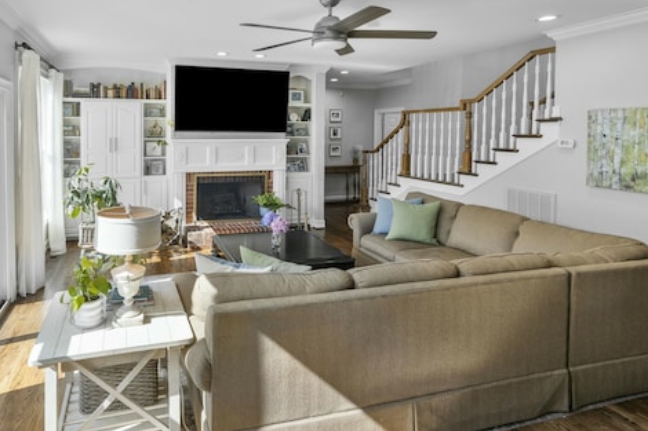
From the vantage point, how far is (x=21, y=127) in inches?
179

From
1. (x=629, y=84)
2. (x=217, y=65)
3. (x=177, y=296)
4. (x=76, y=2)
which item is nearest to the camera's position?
(x=177, y=296)

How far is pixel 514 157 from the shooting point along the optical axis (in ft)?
19.7

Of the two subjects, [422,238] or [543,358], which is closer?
[543,358]

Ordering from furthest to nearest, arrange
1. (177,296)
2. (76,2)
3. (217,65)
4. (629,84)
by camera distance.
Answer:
(217,65) → (629,84) → (76,2) → (177,296)

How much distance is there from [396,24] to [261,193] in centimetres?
383

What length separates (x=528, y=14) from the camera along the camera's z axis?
189 inches

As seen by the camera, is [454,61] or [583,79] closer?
[583,79]

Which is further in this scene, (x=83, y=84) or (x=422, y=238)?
(x=83, y=84)

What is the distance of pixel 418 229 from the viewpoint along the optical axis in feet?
17.0

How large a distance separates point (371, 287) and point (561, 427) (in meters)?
1.34

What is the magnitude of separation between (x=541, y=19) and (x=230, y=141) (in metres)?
4.47

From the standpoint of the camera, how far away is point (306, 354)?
2.34 metres

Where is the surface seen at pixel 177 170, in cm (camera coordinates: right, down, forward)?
(-218, -67, 745)

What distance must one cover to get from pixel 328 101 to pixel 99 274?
934 centimetres

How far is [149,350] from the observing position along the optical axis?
2.20m

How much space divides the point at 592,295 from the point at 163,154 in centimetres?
674

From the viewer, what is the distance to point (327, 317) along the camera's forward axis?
7.77ft

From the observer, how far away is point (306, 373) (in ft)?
7.70

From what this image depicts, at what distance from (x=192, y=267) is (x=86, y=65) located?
3681mm

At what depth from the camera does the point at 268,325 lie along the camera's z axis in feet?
7.41

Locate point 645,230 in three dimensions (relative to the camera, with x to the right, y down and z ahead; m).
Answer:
(2.84, 0.13, 4.79)

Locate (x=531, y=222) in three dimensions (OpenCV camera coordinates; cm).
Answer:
(176, 6, 453)
